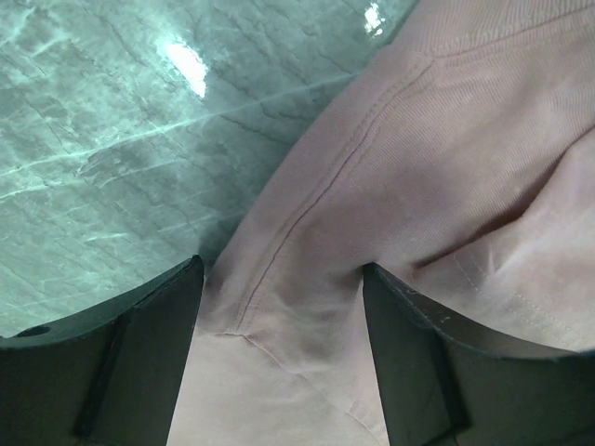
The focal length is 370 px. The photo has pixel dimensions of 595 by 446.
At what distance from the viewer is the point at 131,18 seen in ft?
0.366

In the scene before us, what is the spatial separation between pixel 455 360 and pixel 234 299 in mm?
107

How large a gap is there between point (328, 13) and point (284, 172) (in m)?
0.051

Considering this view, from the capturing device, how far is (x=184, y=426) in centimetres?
20.8

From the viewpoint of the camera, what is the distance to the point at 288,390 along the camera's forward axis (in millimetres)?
190

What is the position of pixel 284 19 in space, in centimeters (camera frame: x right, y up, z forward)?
(-0.4, 6.2, 11.0)

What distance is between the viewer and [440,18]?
4.15 inches

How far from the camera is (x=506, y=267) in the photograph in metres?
0.137

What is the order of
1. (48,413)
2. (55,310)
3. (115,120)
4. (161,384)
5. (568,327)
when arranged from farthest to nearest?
(55,310) → (568,327) → (115,120) → (161,384) → (48,413)

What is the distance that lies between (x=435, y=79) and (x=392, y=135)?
0.069 ft

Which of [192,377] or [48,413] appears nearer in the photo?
[48,413]

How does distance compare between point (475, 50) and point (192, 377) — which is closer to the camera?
point (475, 50)

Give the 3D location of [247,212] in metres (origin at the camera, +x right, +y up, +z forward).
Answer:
(-0.019, 0.005, 0.142)

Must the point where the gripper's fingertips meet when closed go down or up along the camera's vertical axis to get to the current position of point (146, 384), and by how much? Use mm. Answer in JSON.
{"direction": "down", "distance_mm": 25}

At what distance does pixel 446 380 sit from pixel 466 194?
8.4 cm

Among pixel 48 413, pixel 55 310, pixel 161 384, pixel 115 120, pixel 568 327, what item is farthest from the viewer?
pixel 55 310

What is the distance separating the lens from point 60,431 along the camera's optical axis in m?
0.067

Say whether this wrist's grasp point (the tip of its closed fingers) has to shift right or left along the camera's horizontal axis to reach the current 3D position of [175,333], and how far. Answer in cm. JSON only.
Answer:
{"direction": "left", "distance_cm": 3.3}

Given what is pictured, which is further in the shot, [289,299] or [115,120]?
[289,299]

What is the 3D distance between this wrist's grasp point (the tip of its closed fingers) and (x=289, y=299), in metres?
0.017

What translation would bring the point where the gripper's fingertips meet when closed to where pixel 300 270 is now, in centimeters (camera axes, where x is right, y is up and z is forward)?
(0.8, -0.1, 0.1)

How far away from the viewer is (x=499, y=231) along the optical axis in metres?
0.133

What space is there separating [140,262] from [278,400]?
0.104 meters

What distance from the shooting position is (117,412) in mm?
82

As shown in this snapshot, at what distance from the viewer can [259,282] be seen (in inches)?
5.99

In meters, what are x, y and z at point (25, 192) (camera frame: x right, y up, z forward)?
(-0.108, 0.013, 0.143)

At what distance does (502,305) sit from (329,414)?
0.111m
